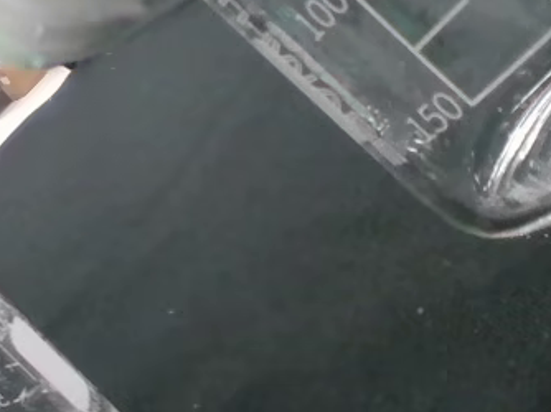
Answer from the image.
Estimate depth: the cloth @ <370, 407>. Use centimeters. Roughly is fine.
17 centimeters
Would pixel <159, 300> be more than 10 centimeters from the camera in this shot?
Yes
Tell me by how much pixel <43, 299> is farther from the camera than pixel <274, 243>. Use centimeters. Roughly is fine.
7 centimeters
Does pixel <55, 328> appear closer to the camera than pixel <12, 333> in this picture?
No
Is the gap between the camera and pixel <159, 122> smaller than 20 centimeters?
No
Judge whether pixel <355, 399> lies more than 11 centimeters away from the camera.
Yes
